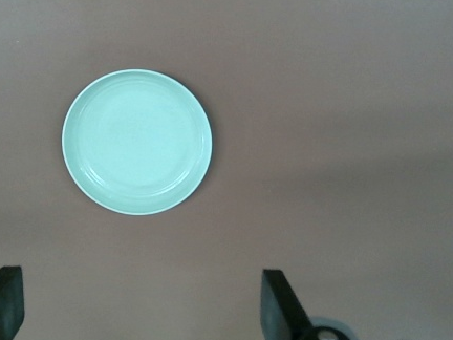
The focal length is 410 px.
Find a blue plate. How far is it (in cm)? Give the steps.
Position in the image: (135, 128)
Endpoints: (62, 142), (211, 142)
Span in pixels = 211 − 62 = 149 px
Physical span ≈ 19.8 cm
Distance from the camera = focal length × physical span / span in pixels = 410 × 19.8 / 149 = 54.5 cm
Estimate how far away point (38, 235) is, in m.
0.598
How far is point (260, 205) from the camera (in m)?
0.575
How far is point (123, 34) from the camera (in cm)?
53.3
